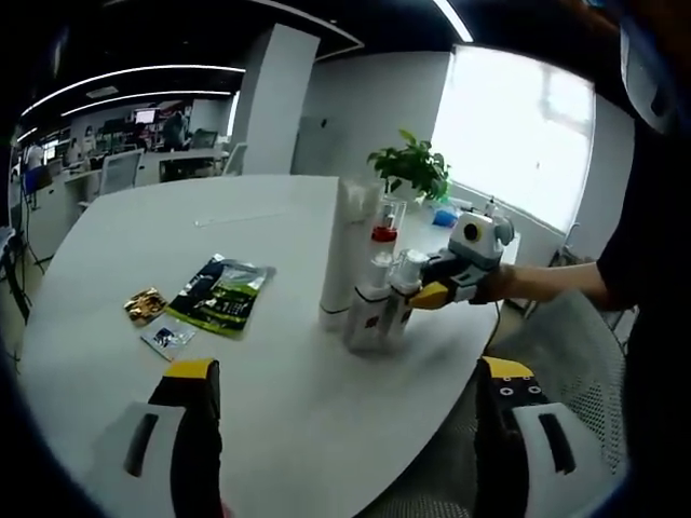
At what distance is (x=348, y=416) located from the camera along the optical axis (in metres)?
0.180

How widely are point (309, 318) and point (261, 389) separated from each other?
119mm

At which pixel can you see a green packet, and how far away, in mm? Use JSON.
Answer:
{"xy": [225, 296], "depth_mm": 280}

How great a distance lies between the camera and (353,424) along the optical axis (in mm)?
172

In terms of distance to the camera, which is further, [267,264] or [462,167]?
[462,167]

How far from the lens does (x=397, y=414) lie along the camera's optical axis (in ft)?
0.614

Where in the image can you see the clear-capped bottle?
(395, 305)

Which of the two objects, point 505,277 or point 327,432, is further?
point 505,277

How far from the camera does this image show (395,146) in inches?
99.58

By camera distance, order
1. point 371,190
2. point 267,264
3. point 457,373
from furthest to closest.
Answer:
point 267,264
point 457,373
point 371,190

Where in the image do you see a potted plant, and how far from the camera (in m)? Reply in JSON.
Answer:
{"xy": [410, 178], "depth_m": 0.952}

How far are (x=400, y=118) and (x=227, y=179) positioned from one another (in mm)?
2347

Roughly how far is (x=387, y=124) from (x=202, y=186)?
2510 millimetres

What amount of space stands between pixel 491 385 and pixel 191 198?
83.0cm

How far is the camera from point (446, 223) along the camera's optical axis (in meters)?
0.876

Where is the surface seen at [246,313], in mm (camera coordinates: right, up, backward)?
(-131, -69, -264)

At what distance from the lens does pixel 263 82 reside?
6.702ft

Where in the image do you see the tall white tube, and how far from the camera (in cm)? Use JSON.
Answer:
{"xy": [343, 259], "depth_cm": 23.4}

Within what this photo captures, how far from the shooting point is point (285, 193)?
0.821m

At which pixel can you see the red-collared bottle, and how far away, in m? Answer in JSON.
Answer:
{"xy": [384, 233], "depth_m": 0.255}

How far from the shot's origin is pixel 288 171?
117.87 inches

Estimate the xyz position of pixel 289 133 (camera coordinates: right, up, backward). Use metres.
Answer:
(-0.814, 1.704, -2.687)
